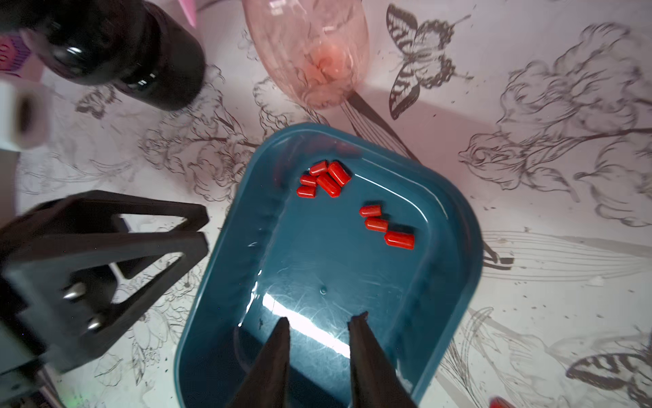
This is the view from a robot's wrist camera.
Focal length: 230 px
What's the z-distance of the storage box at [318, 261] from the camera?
~219 mm
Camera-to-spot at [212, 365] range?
~215 mm
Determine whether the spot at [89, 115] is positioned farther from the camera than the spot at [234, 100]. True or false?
true
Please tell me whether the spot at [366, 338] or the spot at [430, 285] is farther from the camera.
the spot at [430, 285]
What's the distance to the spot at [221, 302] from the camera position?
~208 mm
